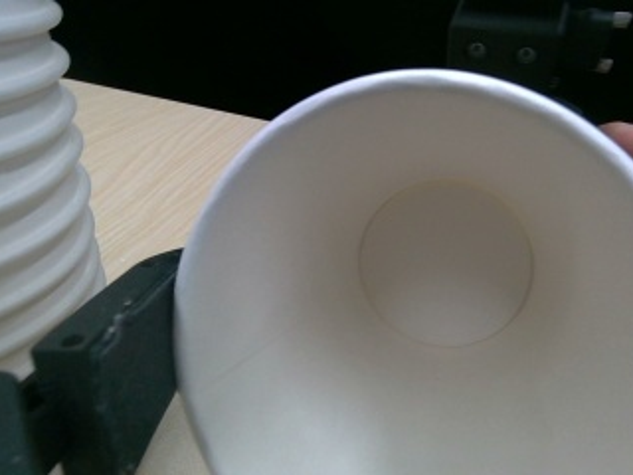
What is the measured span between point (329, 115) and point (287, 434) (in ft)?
0.201

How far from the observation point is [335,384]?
0.317 ft

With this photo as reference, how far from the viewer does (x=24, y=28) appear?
3.86 inches

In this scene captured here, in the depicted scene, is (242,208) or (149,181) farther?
(149,181)

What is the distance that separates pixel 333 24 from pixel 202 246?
0.543 meters

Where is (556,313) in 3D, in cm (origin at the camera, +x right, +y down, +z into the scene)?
(5.0, 1.6, 8.5)

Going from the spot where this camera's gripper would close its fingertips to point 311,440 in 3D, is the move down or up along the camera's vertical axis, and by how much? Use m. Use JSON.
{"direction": "down", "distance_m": 0.034}

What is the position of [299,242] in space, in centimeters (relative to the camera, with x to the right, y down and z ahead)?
(-0.3, 0.1, 9.2)

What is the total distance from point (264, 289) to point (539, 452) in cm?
5.9

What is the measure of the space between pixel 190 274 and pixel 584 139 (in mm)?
64

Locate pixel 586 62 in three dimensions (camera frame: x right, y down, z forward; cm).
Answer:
(10.7, -6.9, 16.1)

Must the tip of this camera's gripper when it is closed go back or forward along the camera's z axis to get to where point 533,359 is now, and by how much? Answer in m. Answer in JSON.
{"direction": "back", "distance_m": 0.024}

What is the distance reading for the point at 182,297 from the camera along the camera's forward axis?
75 millimetres

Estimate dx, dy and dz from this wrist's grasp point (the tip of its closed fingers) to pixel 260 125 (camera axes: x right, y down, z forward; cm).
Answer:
(-8.6, -14.2, 41.2)

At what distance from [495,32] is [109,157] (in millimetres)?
353

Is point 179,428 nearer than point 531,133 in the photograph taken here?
No

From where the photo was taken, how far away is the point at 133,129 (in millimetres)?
466

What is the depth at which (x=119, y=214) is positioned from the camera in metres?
0.328

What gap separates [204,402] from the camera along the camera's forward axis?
0.077m

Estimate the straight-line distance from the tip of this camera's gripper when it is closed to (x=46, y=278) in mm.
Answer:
92

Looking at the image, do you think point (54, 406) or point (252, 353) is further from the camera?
point (252, 353)

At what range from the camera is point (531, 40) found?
0.157 meters

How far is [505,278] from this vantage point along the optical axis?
3.98 inches

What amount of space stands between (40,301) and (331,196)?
3.55 inches

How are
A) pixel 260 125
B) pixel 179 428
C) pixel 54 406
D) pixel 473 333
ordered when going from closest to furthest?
1. pixel 54 406
2. pixel 473 333
3. pixel 179 428
4. pixel 260 125

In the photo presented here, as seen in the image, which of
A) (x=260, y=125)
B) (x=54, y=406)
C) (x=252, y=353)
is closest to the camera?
(x=54, y=406)

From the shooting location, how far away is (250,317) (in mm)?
86
